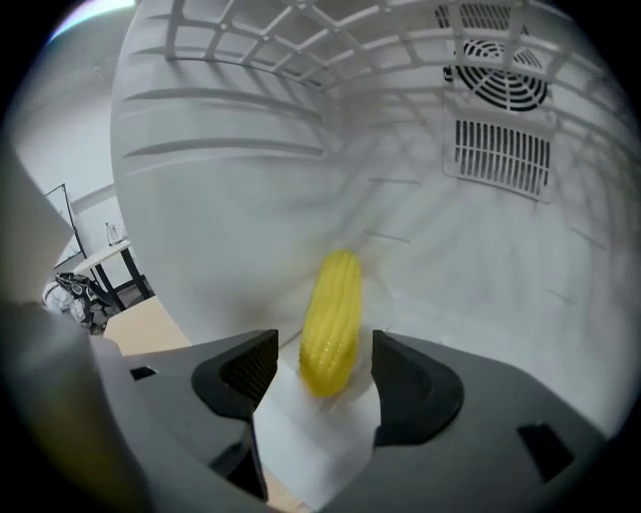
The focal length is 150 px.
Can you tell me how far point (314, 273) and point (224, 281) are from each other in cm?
9.8

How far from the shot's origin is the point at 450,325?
0.12 metres

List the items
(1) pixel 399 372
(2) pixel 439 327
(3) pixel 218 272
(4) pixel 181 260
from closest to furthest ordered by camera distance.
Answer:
(1) pixel 399 372, (4) pixel 181 260, (3) pixel 218 272, (2) pixel 439 327

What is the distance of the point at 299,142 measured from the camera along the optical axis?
0.12 m

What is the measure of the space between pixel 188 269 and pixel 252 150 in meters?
0.10

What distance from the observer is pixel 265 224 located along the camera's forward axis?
0.405ft

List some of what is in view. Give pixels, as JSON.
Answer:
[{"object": "corn", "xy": [331, 319]}]

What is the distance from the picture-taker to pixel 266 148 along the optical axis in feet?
0.33

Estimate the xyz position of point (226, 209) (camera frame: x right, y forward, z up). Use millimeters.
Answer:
(-69, 96, 35)

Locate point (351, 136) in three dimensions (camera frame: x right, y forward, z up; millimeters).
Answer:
(30, 135, 130)

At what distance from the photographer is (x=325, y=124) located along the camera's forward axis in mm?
128

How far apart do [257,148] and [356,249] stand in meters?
0.14

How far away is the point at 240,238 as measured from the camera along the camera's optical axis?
111 mm

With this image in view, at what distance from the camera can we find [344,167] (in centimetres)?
15.4

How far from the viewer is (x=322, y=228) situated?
17.0 centimetres

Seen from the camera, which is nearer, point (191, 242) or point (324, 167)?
point (191, 242)

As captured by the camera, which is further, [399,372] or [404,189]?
[404,189]

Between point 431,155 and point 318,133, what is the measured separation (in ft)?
0.36
